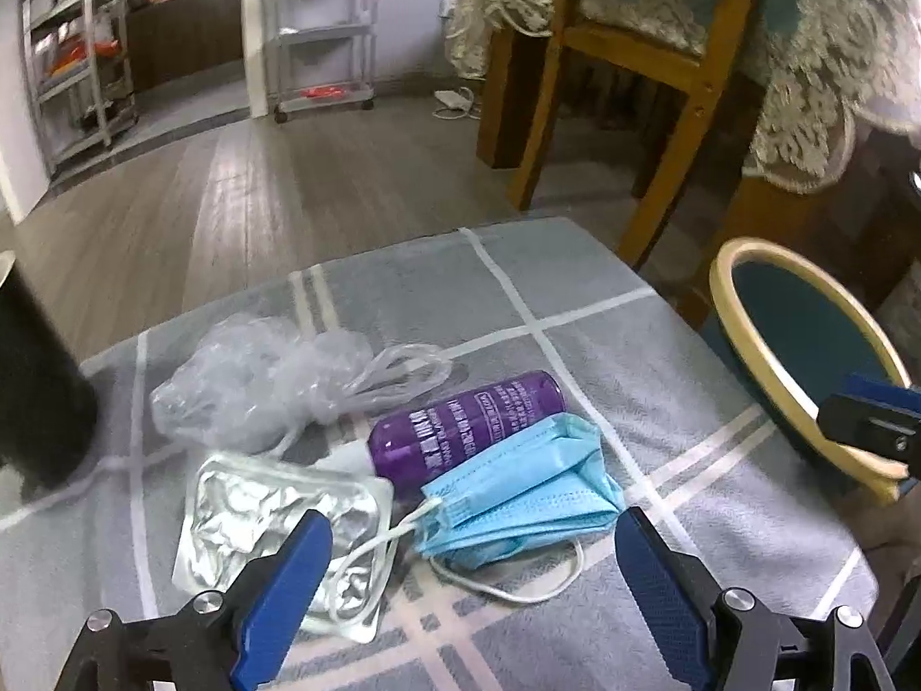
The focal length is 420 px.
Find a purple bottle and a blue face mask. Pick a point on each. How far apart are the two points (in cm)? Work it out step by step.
Purple bottle: pixel (465, 418), depth ≈ 17.6 cm
Blue face mask: pixel (519, 500), depth ≈ 16.5 cm
Offset in the image plane ≈ 3.9 cm
Depth offset = 17.6 - 16.5 = 1.1 cm
Distance = sqrt(offset in the image plane^2 + depth offset^2) = sqrt(3.9^2 + 1.1^2) = 4.1 cm
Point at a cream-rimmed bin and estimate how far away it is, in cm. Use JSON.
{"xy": [748, 331], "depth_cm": 22.9}
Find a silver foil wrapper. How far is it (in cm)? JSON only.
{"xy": [272, 528], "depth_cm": 14.7}
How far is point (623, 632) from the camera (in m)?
0.156
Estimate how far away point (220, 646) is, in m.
0.057
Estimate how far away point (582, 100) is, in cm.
131.4
